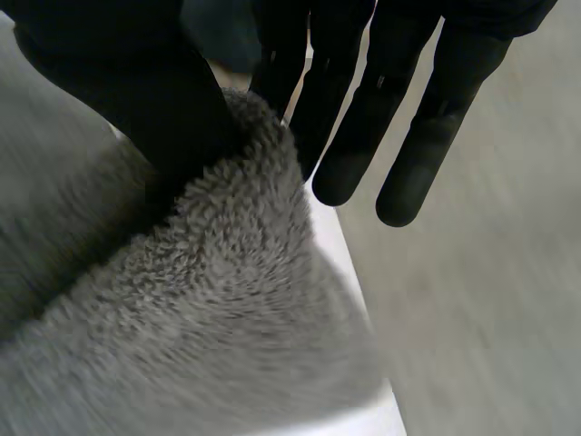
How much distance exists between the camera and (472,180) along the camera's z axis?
0.645m

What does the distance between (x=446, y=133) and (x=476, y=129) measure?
0.638 metres

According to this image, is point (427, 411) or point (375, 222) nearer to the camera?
point (427, 411)

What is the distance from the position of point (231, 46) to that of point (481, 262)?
1.692 ft

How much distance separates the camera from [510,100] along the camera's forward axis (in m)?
0.650

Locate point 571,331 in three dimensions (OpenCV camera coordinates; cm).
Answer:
(41.4, 16.9, 51.6)

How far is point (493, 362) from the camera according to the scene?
1.809 ft

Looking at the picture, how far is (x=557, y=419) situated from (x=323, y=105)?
608mm

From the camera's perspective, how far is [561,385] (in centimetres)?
50.5

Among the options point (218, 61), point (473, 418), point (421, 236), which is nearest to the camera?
point (218, 61)

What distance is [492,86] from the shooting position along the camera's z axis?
67.5 centimetres

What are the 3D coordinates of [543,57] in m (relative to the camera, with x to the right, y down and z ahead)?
(0.465, -0.286, 0.644)

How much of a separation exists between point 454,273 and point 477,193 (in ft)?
0.495

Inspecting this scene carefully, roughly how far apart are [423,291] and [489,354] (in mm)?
137

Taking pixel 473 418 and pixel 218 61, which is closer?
pixel 218 61

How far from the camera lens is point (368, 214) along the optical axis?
726 millimetres

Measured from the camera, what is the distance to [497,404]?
0.533m

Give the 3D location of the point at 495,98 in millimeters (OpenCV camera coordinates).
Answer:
(390, -219, 666)

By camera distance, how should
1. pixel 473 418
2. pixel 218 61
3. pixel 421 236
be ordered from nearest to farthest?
pixel 218 61 → pixel 473 418 → pixel 421 236

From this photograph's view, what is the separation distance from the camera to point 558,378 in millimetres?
508

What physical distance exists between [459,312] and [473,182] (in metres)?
0.233

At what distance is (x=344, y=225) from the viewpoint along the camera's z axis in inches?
29.30
